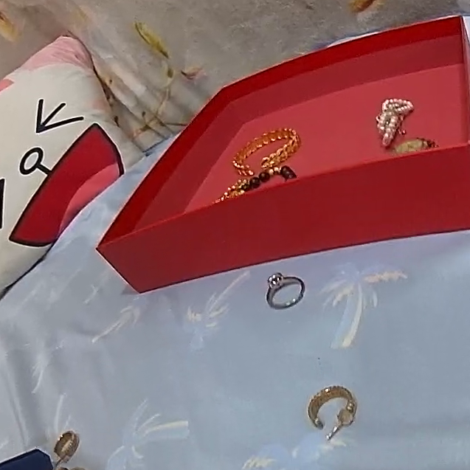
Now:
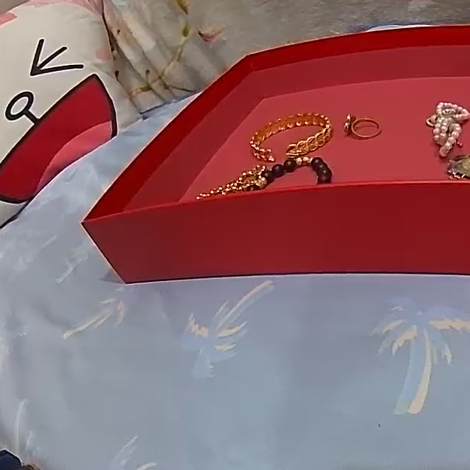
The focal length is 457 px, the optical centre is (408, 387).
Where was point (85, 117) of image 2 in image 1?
[92, 163]
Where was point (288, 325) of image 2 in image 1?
[259, 300]
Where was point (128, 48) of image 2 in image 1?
[122, 95]
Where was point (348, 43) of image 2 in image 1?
[310, 61]
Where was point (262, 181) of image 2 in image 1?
[242, 192]
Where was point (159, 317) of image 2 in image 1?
[166, 313]
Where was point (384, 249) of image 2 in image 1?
[328, 228]
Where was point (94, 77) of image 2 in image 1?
[94, 126]
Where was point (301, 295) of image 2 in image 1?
[271, 277]
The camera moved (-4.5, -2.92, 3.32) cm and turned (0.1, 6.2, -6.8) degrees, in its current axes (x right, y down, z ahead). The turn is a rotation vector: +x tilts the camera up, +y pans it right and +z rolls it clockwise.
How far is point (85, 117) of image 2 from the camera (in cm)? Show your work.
Match in image 1: (92, 163)
Lens distortion: too large to triangulate
Depth ≈ 36.2 cm
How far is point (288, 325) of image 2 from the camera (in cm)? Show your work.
Match in image 1: (259, 300)
Lens distortion: too large to triangulate
Depth ≈ 18.1 cm
